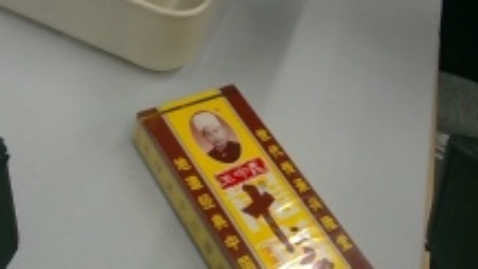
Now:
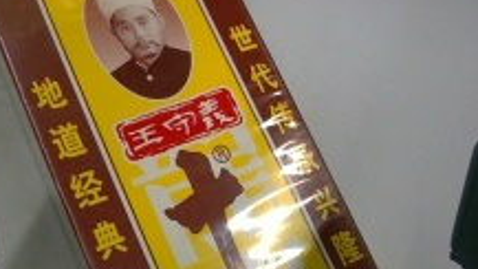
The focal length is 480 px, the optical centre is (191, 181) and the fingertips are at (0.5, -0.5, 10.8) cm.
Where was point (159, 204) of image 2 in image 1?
[238, 207]
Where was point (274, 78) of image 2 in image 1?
[280, 150]
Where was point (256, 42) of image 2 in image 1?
[269, 136]
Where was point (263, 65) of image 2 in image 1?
[274, 145]
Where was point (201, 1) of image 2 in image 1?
[240, 120]
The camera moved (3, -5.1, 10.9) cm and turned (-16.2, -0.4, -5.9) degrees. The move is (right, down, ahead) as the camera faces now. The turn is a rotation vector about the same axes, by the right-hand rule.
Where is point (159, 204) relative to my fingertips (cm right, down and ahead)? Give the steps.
Same point in image 1: (238, 207)
Lens distortion: small
Corrected for the turn = (238, 207) rotated by (16.2, 0.4, 5.9) degrees = (247, 75)
Disparity in y = 75 − 204 = -129 px
Pixels from centre = 75 − 181 = -106 px
Depth = (focal length × move down − pixels from centre × move ahead) ÷ disparity = (480 × (-5.1) − (-106) × 10.9) ÷ (-129) = (-2448 − (-1155.4)) ÷ (-129) = -1292.6 ÷ (-129) = 10.0 cm
Right of the camera = (x − centre x) × depth ÷ focal length = (159 − 191) × 10.0 ÷ 480 = -0.7 cm
Down from the camera = (y − centre y) × depth ÷ focal length = (204 − 181) × 10.0 ÷ 480 = 0.5 cm
Offset = (right, down, depth) − fingertips = (-0.7, 0.5, 10.0) − (0.5, -0.5, 10.8) = (-1.2, 1.0, -0.8) cm
Between the fingers? yes
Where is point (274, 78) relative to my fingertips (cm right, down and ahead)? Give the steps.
Same point in image 1: (280, 150)
Lens distortion: small
Corrected for the turn = (280, 150) rotated by (16.2, 0.4, 5.9) degrees = (299, 18)
Disparity in y = 18 − 78 = -60 px
Pixels from centre = 18 − 181 = -163 px
Depth = (focal length × move down − pixels from centre × move ahead) ÷ disparity = (480 × (-5.1) − (-163) × 10.9) ÷ (-60) = (-2448 − (-1776.7)) ÷ (-60) = -671.3 ÷ (-60) = 11.2 cm
Right of the camera = (x − centre x) × depth ÷ focal length = (274 − 191) × 11.2 ÷ 480 = 1.9 cm
Down from the camera = (y − centre y) × depth ÷ focal length = (78 − 181) × 11.2 ÷ 480 = -2.4 cm
Offset = (right, down, depth) − fingertips = (1.9, -2.4, 11.2) − (0.5, -0.5, 10.8) = (1.4, -1.9, 0.4) cm
Between the fingers? maybe
